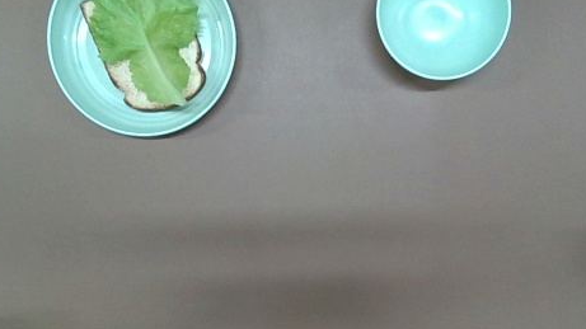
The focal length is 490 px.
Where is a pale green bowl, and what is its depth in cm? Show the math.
Pixel: (445, 12)
Endpoints: (375, 12), (511, 12)
Size in the image = 511 - 375 = 136 px
Physical size: about 13.7 cm
Distance from the camera = focal length * physical size / size in the image = 490 * 13.7 / 136 = 49.4 cm
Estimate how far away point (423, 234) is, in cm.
56.9
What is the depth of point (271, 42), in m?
0.55
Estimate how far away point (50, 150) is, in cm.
55.4
